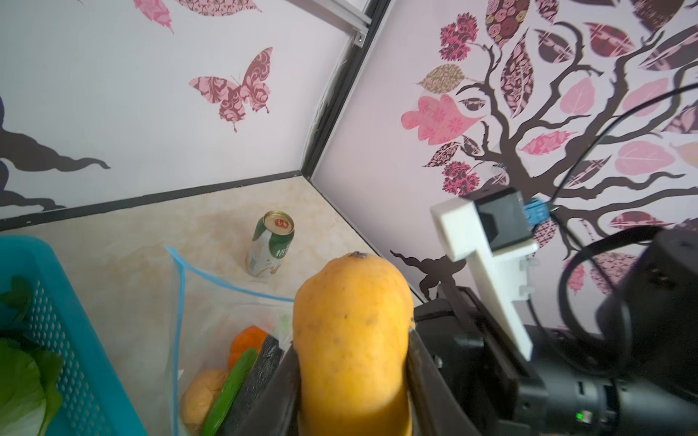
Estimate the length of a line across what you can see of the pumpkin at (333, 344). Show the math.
Actual size ≈ 3.6 cm
Endpoints: (293, 344), (408, 344)
Apparent size = 408 − 293 = 115 px
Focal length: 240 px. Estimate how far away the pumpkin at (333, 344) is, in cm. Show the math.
Distance from the camera = focal length × actual size / apparent size = 240 × 3.6 / 115 = 7.5 cm
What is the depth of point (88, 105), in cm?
35.8
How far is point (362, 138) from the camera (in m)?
0.705
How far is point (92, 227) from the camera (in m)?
0.383
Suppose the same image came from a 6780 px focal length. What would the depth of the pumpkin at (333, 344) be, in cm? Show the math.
Distance from the camera = focal length × actual size / apparent size = 6780 × 3.6 / 115 = 212.2 cm
